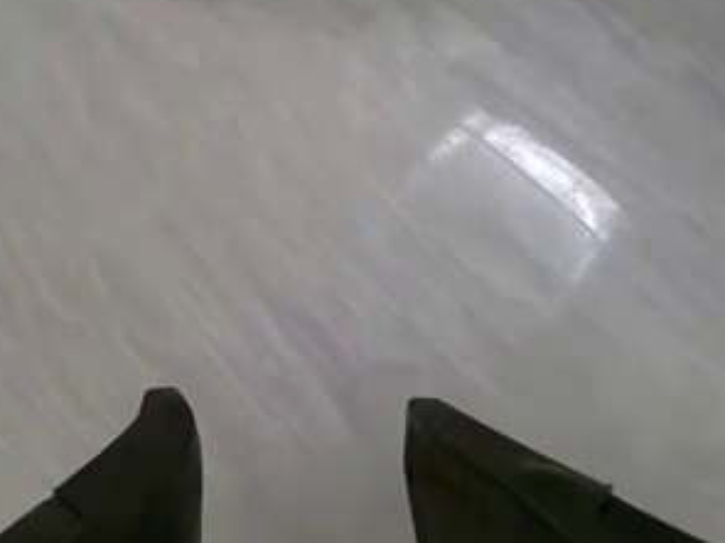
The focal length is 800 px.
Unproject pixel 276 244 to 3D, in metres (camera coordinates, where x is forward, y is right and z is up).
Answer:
(0.177, -0.020, 0.006)

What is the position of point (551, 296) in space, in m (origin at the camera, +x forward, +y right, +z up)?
(0.166, 0.037, -0.005)

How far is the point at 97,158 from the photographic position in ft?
0.61

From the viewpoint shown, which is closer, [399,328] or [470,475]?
[470,475]

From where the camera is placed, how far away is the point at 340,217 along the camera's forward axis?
0.18 meters

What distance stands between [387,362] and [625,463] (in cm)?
4.9

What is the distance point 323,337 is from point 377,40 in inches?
2.67

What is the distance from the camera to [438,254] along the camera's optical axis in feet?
0.56

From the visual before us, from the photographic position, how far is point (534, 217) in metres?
0.17

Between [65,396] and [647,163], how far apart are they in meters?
0.14

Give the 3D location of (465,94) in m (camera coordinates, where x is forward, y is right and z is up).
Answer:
(0.175, 0.021, 0.038)

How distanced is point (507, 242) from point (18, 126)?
0.12m

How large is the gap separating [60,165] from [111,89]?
0.076 feet

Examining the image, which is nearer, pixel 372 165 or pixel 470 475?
pixel 470 475

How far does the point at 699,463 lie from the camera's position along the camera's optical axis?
158mm

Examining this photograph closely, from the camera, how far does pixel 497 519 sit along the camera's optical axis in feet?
0.25

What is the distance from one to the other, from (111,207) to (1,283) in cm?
3.5

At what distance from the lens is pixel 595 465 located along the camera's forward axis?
161 millimetres

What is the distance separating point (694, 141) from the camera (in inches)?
6.57

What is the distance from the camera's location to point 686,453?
0.16 m

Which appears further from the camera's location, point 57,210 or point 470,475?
point 57,210
